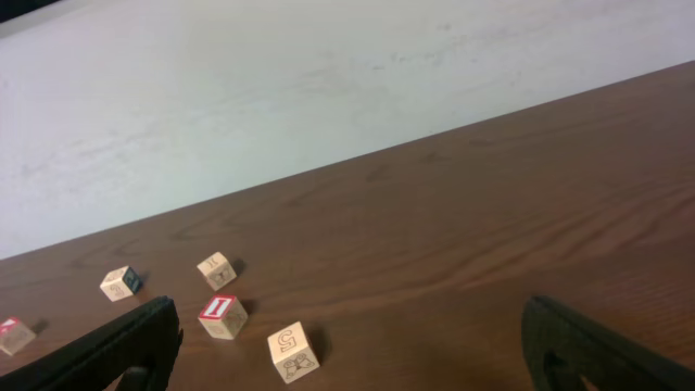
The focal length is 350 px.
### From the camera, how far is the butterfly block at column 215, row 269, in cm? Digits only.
40.8

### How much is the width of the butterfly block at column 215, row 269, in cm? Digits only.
3.0

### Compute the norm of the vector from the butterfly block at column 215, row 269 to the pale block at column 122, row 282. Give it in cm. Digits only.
14.6

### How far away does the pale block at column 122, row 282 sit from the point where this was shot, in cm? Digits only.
45.1

